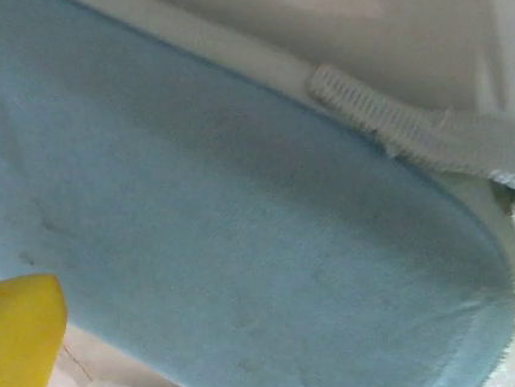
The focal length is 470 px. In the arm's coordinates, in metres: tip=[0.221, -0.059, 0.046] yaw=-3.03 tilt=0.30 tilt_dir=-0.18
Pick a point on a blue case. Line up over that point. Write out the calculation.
Blue case: pixel (211, 240)
Spot straight below the gripper: (299, 300)
Offset right in the image: about -0.017 m
Offset up in the image: about 0.012 m
Image right, in the arm's axes = (cos(yaw), sin(yaw)) = (cos(-3.03), sin(-3.03)) = (-0.994, -0.111)
Image up, in the arm's axes = (-sin(yaw), cos(yaw)) = (0.111, -0.994)
Move = offset right * image right + offset up * image up = -0.017 * (-0.994, -0.111) + 0.012 * (0.111, -0.994) = (0.018, -0.010) m
Target = tip + move = (0.221, -0.059) + (0.018, -0.010) = (0.239, -0.069) m
Length of the move = sqrt(0.018^2 + (-0.010)^2) = 0.021 m
Already lined up (within 0.02 m)? 0.021 >= 0.02, so no
